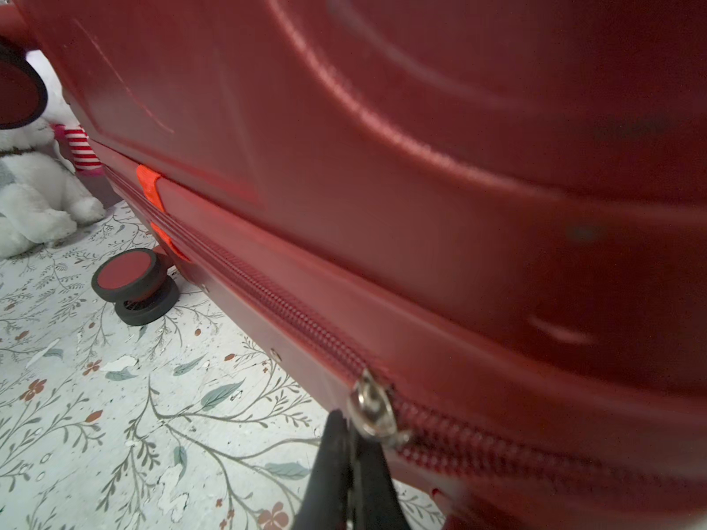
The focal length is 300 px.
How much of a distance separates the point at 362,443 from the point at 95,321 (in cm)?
35.0

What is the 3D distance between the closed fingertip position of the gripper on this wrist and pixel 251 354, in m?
0.163

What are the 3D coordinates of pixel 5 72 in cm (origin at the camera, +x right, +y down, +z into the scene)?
(-25.2, -13.0, 20.9)

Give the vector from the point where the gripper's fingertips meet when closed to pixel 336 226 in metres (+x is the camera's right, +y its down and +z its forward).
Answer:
(-0.003, -0.056, -0.037)

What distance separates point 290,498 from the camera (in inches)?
6.31

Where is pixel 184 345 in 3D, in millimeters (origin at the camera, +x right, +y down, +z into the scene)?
(-147, 65, 256)

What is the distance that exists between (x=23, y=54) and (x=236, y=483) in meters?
0.314

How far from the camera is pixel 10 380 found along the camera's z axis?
0.858 feet

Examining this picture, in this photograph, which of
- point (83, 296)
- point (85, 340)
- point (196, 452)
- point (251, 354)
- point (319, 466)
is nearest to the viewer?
point (319, 466)

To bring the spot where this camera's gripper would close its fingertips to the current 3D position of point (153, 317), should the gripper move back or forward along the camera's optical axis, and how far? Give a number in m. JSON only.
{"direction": "forward", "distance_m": 0.186}

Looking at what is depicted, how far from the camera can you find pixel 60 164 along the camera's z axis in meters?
0.488

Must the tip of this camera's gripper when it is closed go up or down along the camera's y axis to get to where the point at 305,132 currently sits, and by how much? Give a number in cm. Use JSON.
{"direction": "up", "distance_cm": 7.1}

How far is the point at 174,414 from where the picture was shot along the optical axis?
20.8cm

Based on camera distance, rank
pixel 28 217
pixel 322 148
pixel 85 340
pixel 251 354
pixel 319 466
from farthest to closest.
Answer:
pixel 28 217
pixel 85 340
pixel 251 354
pixel 319 466
pixel 322 148

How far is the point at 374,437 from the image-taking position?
0.239 ft

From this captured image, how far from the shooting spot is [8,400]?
0.802ft

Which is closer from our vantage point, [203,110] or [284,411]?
[203,110]

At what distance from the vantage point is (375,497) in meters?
0.063

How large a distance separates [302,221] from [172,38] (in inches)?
1.83

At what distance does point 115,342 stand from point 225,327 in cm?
10.9

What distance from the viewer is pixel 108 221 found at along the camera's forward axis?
0.495 m

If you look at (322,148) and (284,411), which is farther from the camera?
(284,411)

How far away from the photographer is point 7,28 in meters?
0.190

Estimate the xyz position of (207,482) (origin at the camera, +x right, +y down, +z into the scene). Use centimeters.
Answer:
(-8.5, 11.8, 17.3)

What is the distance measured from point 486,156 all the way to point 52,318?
451 millimetres

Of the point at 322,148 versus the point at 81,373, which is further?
the point at 81,373

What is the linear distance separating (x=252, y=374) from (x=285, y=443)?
2.32 inches
